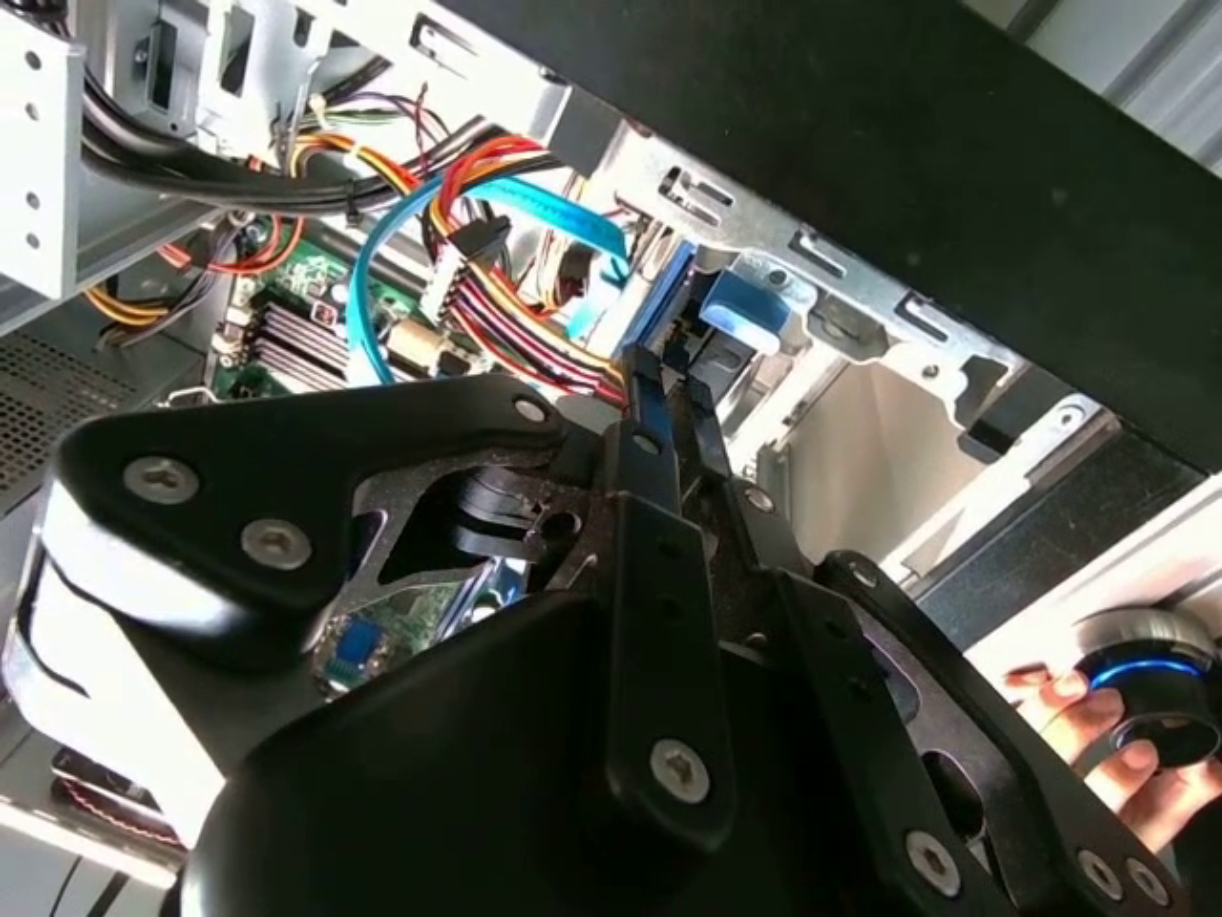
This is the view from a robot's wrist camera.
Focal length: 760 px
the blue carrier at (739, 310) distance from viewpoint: 14.6 cm.
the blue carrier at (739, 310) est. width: 1.0 cm.
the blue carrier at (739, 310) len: 1.6 cm.
